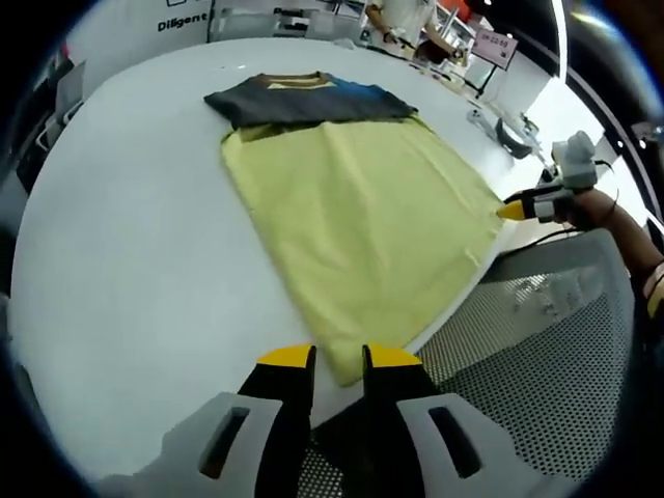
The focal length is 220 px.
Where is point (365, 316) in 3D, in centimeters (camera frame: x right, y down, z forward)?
(1.9, 4.6, 14.2)

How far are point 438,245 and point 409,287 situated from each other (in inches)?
2.40

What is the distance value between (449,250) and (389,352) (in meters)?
0.137

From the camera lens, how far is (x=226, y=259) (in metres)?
0.138

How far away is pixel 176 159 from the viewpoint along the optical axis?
0.166 metres

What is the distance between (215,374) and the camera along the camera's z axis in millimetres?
102

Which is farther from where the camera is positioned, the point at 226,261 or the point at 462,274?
the point at 462,274

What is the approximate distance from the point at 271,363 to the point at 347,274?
0.084m

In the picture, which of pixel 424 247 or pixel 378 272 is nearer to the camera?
pixel 378 272

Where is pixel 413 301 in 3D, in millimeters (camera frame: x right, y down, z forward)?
(58, 40, 158)

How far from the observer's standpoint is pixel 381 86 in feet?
1.390

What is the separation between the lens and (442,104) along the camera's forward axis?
534 mm

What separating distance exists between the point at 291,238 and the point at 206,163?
0.119 metres

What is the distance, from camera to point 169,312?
109 millimetres

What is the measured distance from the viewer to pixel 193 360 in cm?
10.1

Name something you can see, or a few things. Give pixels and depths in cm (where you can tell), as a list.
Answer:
- dark garment [306,101]: 26.3 cm
- white desk [125,259]
- yellow template sheet [363,227]: 17.7 cm

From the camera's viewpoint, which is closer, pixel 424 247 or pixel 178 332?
pixel 178 332

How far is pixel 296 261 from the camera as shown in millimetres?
147
